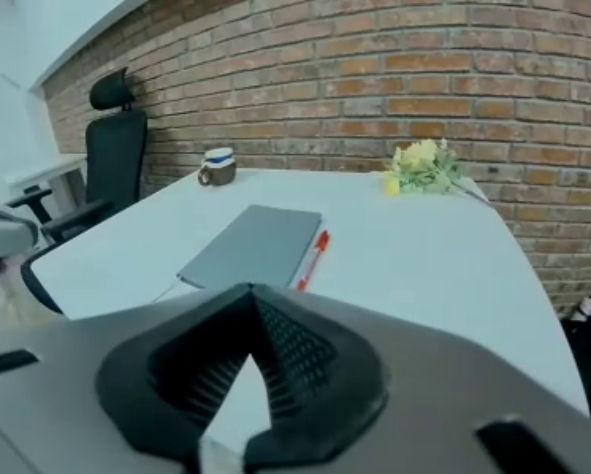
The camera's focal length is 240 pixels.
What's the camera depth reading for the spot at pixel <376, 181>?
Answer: approx. 22.2 inches
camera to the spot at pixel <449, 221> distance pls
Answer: approx. 15.7 inches
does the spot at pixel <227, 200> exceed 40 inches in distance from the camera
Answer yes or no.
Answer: no
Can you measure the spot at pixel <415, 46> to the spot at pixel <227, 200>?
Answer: approx. 24.6 inches
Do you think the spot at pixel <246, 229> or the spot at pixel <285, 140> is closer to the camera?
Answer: the spot at pixel <246, 229>
